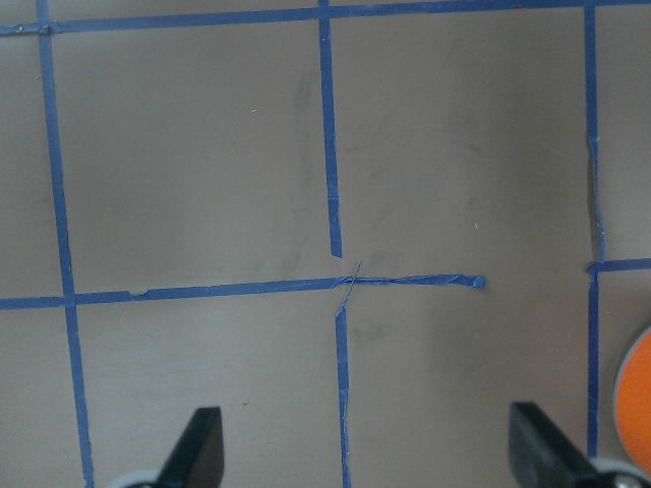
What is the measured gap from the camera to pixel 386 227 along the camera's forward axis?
1.407 ft

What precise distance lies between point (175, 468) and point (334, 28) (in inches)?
15.28

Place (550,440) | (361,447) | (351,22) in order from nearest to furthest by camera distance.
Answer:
(550,440), (351,22), (361,447)

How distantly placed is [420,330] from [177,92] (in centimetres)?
30.6

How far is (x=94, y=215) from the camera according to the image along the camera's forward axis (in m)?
0.421

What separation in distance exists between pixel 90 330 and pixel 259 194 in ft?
0.654

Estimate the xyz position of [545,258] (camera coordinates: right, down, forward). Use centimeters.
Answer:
(20.2, 1.2, 43.5)

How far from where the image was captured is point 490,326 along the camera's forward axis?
17.30 inches

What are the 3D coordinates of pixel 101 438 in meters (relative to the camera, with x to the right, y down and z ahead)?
(-0.211, 0.181, 0.440)

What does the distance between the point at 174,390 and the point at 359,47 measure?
353mm

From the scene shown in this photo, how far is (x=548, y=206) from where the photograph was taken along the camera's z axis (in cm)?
43.1

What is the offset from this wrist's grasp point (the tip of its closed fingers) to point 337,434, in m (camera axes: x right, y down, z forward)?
(-0.002, 0.120, 0.285)

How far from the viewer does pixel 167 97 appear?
41.4cm

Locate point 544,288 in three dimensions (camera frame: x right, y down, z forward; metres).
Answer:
(0.202, 0.039, 0.438)

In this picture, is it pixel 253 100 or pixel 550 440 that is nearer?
pixel 550 440

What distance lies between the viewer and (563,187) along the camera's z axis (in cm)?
43.0

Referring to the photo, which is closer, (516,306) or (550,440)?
(550,440)

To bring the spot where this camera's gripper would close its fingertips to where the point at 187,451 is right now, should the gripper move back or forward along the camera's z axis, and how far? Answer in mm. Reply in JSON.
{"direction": "back", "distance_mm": 42}

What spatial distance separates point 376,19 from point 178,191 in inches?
9.09

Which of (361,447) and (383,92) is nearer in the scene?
(383,92)

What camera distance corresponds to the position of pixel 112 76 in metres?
0.411

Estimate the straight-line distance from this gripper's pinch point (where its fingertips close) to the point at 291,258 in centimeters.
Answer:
27.6

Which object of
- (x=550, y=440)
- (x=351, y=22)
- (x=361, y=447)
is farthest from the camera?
(x=361, y=447)

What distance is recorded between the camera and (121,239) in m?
0.424

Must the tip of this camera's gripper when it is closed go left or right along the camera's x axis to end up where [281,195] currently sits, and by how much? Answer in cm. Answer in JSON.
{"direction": "left", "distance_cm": 5.3}

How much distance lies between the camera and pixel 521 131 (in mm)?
424

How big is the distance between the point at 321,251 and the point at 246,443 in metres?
0.195
